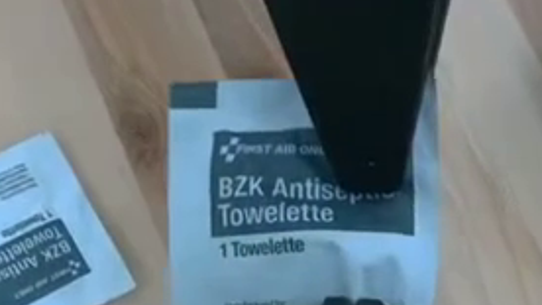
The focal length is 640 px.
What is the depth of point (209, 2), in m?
0.23
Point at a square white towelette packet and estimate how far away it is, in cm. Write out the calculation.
Pixel: (252, 233)
Endpoints: (171, 238), (436, 238)
Apparent size = 436 - 171 = 265 px
Physical size ≈ 4.7 cm
Distance = focal length · physical size / apparent size = 640 · 4.7 / 265 = 11.4 cm
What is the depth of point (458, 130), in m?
0.25
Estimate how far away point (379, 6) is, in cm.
9.7
